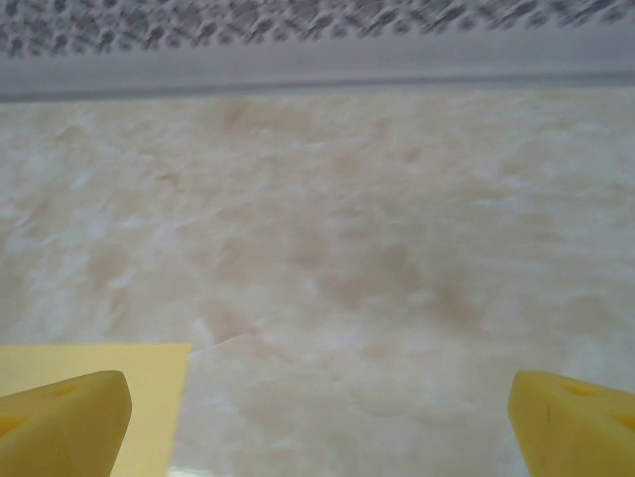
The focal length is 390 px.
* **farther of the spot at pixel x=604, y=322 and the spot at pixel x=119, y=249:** The spot at pixel x=119, y=249
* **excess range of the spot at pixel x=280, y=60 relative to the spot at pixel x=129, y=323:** 129 mm
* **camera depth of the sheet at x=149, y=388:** 264 mm
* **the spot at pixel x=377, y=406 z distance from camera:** 241 mm
